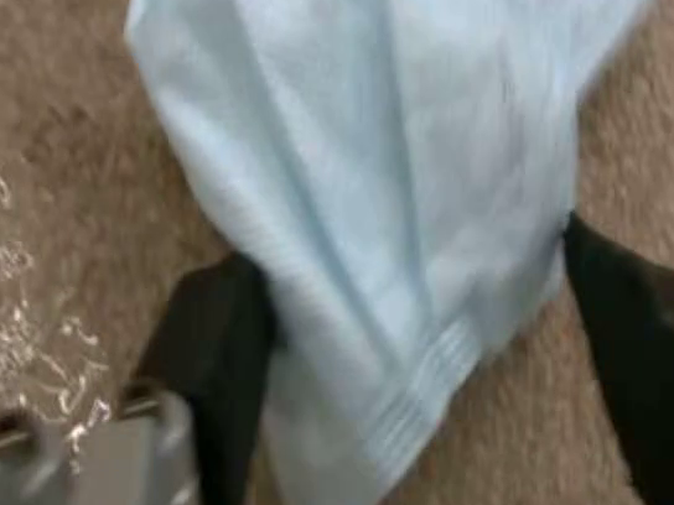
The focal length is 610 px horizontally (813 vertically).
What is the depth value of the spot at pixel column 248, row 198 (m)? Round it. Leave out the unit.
0.11

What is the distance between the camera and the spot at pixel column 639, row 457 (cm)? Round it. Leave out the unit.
10

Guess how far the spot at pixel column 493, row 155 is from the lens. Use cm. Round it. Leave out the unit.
11

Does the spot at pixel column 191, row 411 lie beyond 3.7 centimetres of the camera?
Yes.

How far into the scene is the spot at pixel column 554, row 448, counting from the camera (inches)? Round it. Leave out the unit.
6

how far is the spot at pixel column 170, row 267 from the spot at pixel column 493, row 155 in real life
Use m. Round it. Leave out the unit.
0.07

